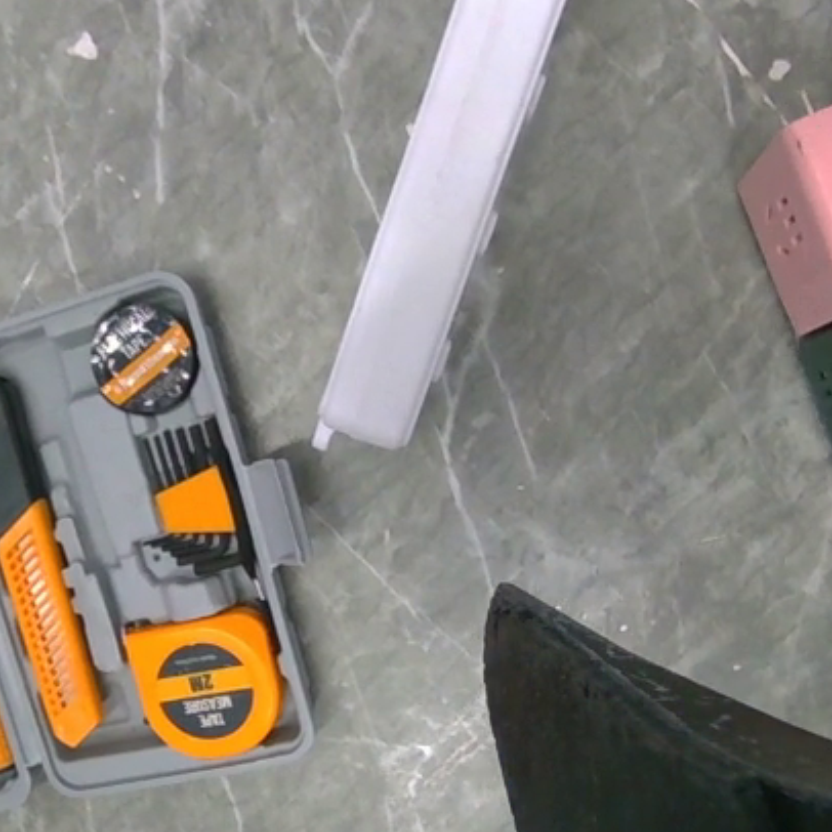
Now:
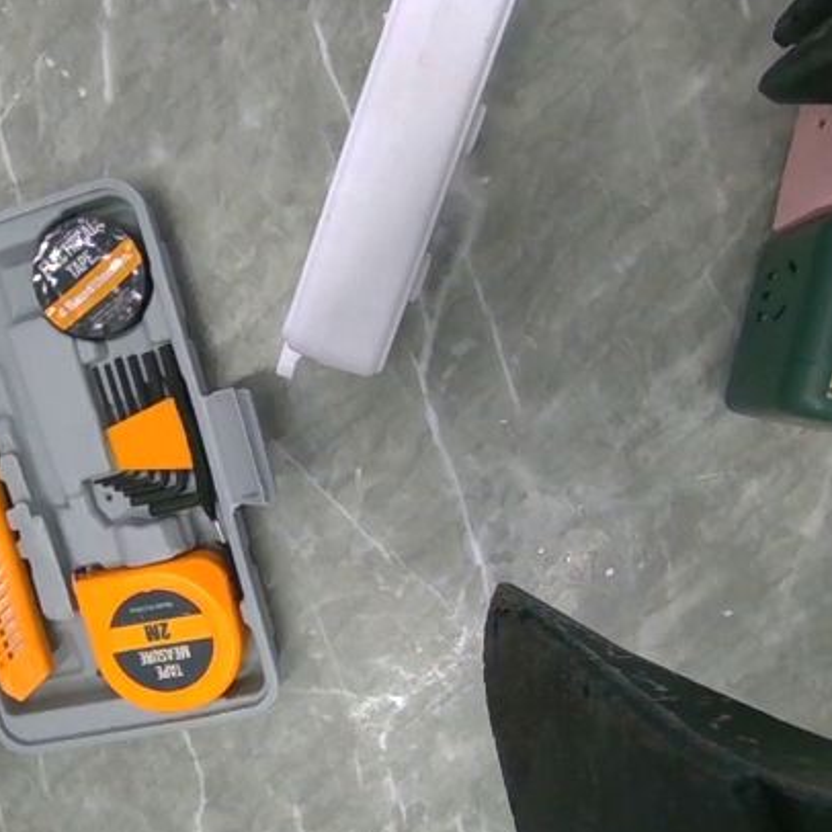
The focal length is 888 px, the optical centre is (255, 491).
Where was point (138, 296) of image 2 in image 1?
[186, 375]
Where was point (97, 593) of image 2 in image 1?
[145, 646]
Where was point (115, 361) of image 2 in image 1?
[164, 433]
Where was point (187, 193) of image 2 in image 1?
[230, 283]
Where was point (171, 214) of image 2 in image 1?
[215, 301]
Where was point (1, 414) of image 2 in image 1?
[58, 481]
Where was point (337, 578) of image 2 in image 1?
[367, 634]
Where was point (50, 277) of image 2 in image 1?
[106, 358]
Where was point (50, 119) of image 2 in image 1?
[107, 218]
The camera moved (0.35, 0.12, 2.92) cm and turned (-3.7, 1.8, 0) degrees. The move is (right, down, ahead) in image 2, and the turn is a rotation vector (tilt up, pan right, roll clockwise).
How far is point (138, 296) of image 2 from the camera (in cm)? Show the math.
Same point in image 1: (186, 375)
Lens distortion: small
With the camera's turn undone = (186, 375) rotated by (3.7, -1.8, 0) degrees = (157, 316)
Shift in y = 316 - 296 = 20 px
Pixels from centre = 316 - 491 = -175 px
Depth = (focal length · move down - pixels from centre · move ahead) / shift = (888 · 0.12 - (-175) · 2.92) / 20 = (106.56 - (-511)) / 20 = 617.56 / 20 = 30.9 cm
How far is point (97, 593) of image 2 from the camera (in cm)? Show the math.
Same point in image 1: (145, 646)
Lens distortion: small
With the camera's turn undone = (145, 646) rotated by (3.7, -1.8, 0) degrees = (118, 588)
Shift in x = 118 - 97 = 21 px
Pixels from centre = 118 - 255 = -137 px
Depth = (focal length · move right - pixels from centre · move ahead) / shift = (888 · 0.35 - (-137) · 2.92) / 21 = (310.8 - (-400.04)) / 21 = 710.84 / 21 = 33.8 cm
